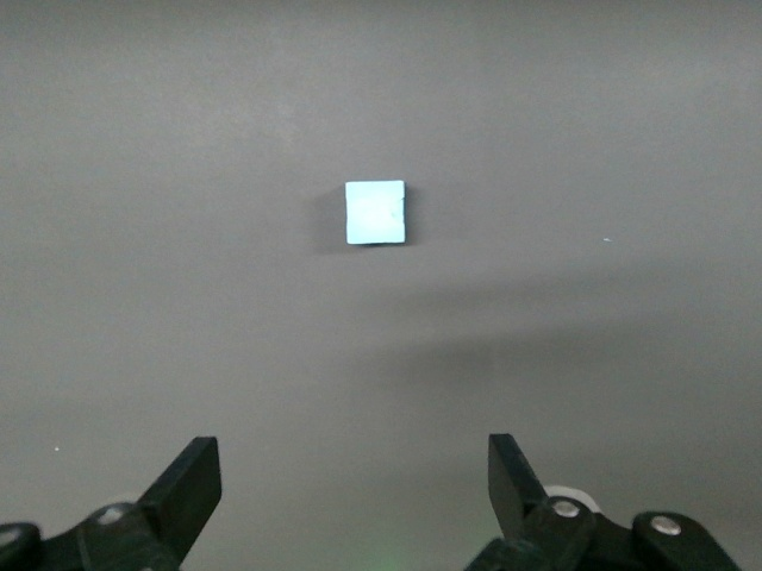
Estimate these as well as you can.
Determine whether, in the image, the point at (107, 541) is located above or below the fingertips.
Below
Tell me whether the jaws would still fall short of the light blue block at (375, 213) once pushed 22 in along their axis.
No
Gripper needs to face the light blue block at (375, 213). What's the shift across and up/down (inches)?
Right: 0.0 in and up: 4.5 in
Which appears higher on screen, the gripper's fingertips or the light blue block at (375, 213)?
The light blue block at (375, 213)
